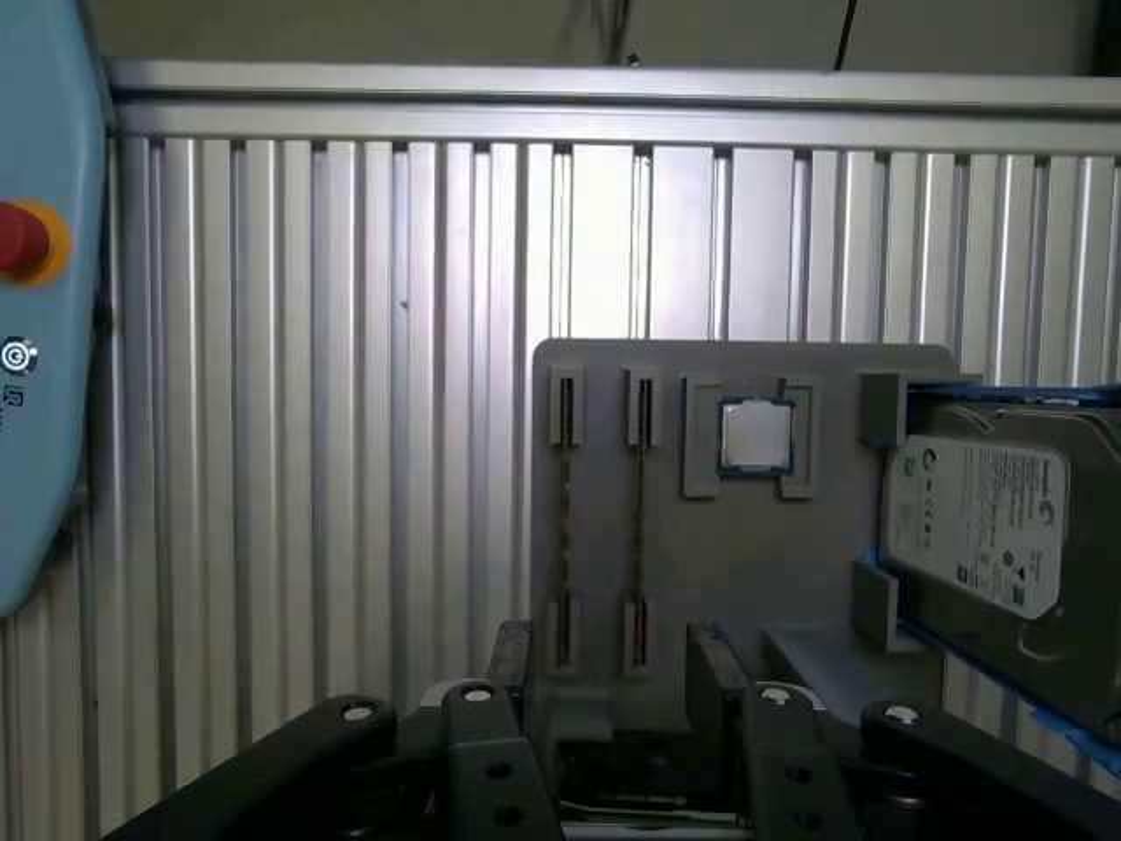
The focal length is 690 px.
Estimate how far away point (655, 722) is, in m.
0.345
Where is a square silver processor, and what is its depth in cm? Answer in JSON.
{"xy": [757, 428], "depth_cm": 32.6}
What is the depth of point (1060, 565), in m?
0.222
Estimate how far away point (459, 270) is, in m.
0.338
